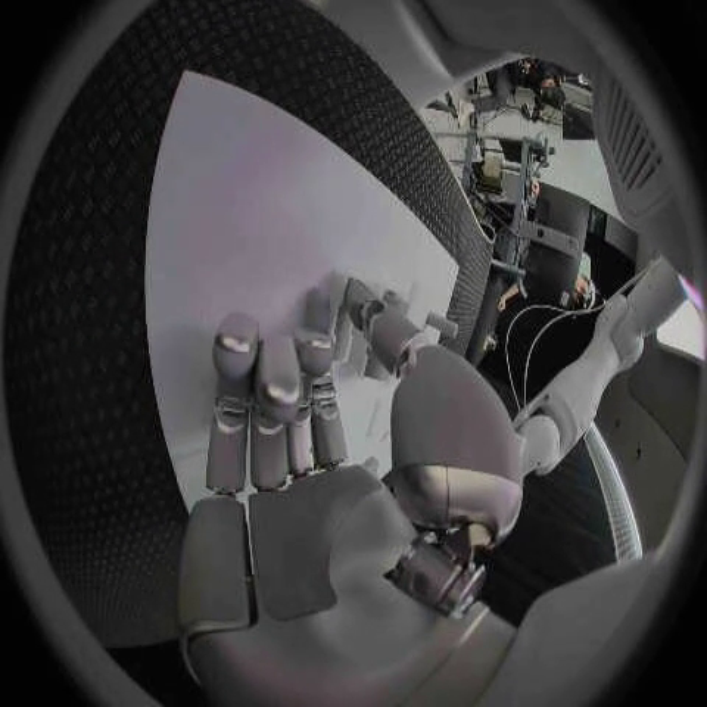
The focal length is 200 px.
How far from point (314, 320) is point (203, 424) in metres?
0.096

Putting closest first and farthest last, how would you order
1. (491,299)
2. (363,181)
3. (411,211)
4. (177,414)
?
(177,414) < (363,181) < (411,211) < (491,299)

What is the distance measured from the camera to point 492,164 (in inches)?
31.95

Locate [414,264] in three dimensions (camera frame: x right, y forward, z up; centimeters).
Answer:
(7.3, 20.1, 7.7)

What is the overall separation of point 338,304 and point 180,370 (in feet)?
0.369

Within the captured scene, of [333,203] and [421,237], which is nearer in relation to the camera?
[333,203]

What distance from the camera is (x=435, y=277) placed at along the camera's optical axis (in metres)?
0.247

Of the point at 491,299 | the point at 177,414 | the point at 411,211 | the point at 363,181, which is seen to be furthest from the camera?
the point at 491,299

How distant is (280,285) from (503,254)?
4.308 feet

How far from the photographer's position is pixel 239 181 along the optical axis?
3.01 inches

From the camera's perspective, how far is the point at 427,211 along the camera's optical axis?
0.194 meters

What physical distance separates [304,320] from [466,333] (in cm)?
54.4

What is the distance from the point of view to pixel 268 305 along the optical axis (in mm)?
112

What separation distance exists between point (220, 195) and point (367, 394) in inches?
7.91

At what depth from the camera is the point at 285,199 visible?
0.096 metres

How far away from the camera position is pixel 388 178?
14.0cm

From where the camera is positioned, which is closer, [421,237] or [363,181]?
[363,181]

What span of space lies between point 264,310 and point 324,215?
0.203 ft

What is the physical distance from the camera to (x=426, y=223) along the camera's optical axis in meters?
0.199

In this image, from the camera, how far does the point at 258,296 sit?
0.106 m

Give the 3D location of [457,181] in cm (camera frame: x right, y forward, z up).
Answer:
(16.2, 22.6, 20.3)

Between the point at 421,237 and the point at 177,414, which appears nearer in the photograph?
the point at 177,414

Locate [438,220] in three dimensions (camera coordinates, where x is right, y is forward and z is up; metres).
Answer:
(0.115, 0.216, 0.136)
